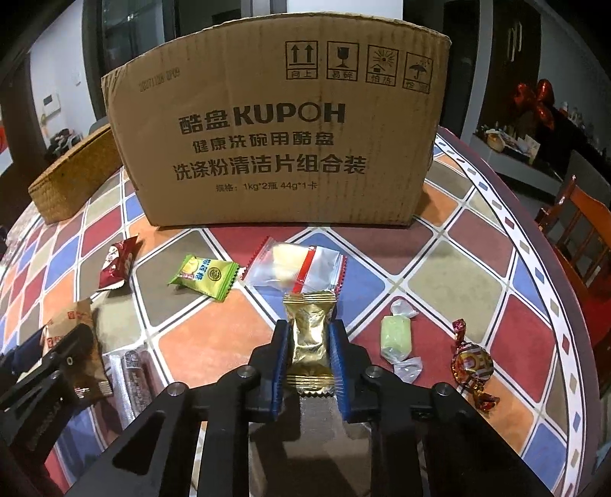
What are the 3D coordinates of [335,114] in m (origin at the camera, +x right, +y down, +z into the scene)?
(0.015, -0.083, 0.112)

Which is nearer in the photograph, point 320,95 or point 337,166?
point 320,95

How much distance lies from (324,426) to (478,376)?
0.273 ft

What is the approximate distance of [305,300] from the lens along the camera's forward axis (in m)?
0.125

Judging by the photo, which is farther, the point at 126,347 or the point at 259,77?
the point at 126,347

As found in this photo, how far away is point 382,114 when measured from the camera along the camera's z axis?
109 millimetres

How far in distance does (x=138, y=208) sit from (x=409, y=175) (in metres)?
0.276

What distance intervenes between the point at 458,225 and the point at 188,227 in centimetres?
24.6

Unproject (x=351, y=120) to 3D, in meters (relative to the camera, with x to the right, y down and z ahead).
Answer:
(0.024, -0.081, 0.115)

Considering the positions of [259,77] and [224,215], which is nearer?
[259,77]

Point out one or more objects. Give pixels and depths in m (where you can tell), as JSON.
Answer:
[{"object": "red-and-gold twisted sweet", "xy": [472, 365], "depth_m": 0.093}, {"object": "gold foil packet", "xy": [309, 337], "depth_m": 0.109}, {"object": "clear red-striped pouch", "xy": [296, 268]}, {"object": "pale green candy", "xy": [396, 338], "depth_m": 0.114}]

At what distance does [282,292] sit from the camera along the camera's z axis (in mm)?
145

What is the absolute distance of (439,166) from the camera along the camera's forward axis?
264mm

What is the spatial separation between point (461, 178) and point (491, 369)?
0.834 ft

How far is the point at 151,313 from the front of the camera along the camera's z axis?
0.133m

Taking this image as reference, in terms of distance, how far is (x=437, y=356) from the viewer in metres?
0.114

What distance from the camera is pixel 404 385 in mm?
66

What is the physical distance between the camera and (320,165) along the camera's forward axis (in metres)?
0.140
